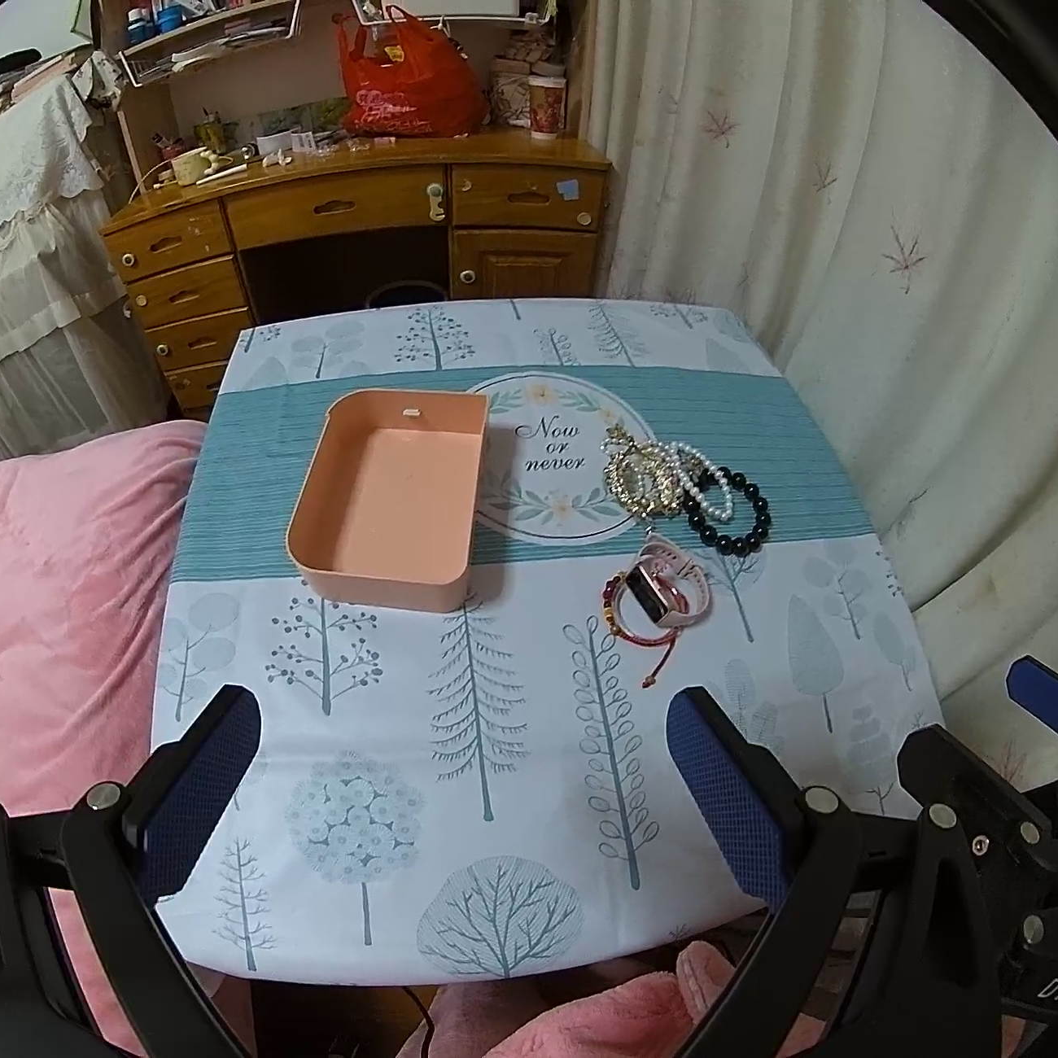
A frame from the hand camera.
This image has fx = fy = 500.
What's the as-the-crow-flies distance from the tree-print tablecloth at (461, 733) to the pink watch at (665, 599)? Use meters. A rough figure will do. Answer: approx. 0.17 meters
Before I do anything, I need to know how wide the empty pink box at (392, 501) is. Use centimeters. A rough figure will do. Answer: approx. 14 centimeters
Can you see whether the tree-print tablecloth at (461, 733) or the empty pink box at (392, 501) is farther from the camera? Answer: the empty pink box
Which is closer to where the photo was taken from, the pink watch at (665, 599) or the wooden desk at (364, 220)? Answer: the pink watch
